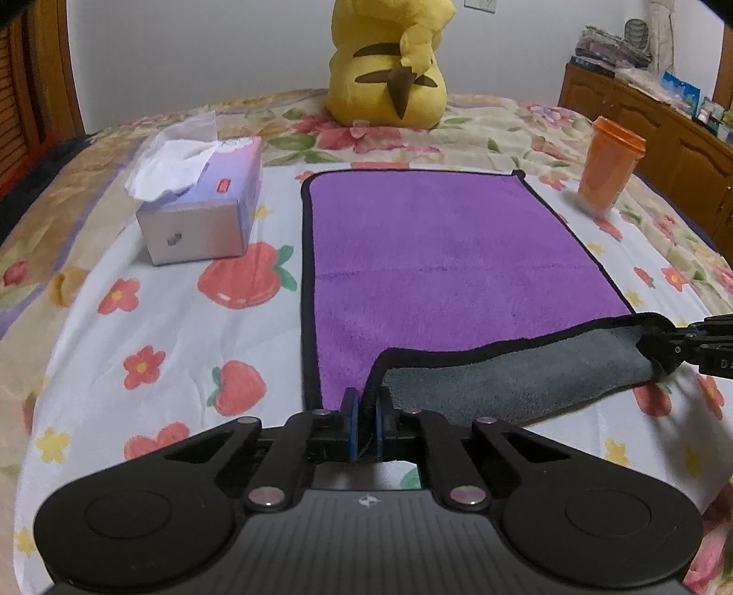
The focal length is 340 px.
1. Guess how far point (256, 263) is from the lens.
roughly 26.1 cm
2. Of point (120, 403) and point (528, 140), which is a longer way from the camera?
point (528, 140)
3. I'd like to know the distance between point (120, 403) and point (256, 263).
roughly 15.1 cm
